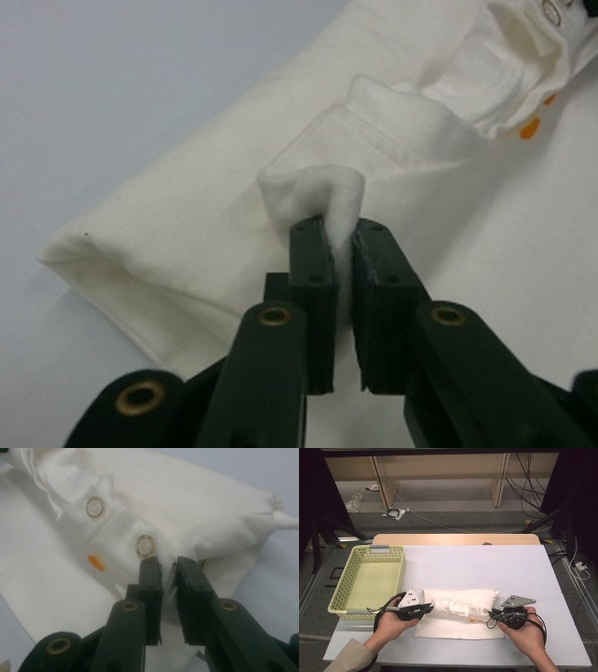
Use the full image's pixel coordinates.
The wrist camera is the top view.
1. I want to know how far the white garment @ column 393, row 152 is from the camera. Answer in meters. Answer in JSON.
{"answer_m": 0.145}
2. I want to know how far pixel column 423, row 224 is from the camera. Answer in meters. Answer in JSON.
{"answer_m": 0.161}
3. I want to know how far pixel column 520, row 51 is from the camera. Answer in meters. Answer in JSON.
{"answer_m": 0.191}
4. I want to know how far pixel column 372, row 299 is from the camera. Answer in meters. Answer in JSON.
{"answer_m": 0.078}
5. I want to know how far pixel column 3, row 271 is from the camera. Answer in meters. Answer in JSON.
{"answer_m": 0.161}
6. I want to know how far pixel column 187, row 289 is from the camera. Answer in meters. Answer in JSON.
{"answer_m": 0.132}
7. Which lies at a shorter distance from the camera: pixel column 254, row 95 or pixel column 8, row 250? Answer in JSON.
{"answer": "pixel column 8, row 250"}
